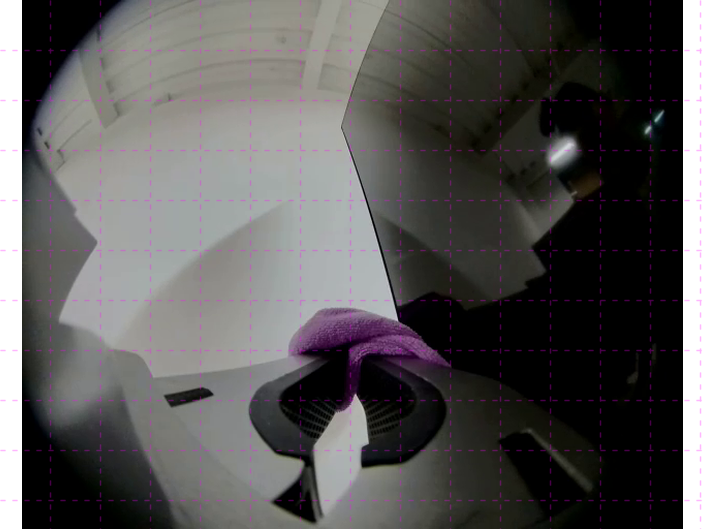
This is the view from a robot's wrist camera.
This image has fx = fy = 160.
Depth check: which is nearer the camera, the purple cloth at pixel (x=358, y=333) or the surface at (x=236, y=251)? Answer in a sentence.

When the purple cloth at pixel (x=358, y=333) and the surface at (x=236, y=251) are compared by distance to the camera, the closer is the purple cloth at pixel (x=358, y=333).

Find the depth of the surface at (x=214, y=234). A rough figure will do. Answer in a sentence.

The camera is separated from the surface at (x=214, y=234) by 18 cm.

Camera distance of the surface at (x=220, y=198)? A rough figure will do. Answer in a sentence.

Measured from the camera, the surface at (x=220, y=198) is 20 cm away.

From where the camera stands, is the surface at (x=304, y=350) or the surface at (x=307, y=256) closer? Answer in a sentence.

Depth-wise, of the surface at (x=304, y=350) and the surface at (x=307, y=256), the nearer is the surface at (x=304, y=350).

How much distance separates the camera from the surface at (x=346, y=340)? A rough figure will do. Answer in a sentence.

From the viewpoint of this photo, the surface at (x=346, y=340) is 9 cm away.

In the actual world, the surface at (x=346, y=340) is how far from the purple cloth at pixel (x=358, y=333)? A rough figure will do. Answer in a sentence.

Measured in 3D, the distance from the surface at (x=346, y=340) to the purple cloth at pixel (x=358, y=333) is 1 cm.

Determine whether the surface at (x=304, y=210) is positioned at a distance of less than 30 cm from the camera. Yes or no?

yes

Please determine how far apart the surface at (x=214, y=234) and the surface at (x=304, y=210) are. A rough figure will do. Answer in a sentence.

Measured point to point, the surface at (x=214, y=234) and the surface at (x=304, y=210) are 14 cm apart.

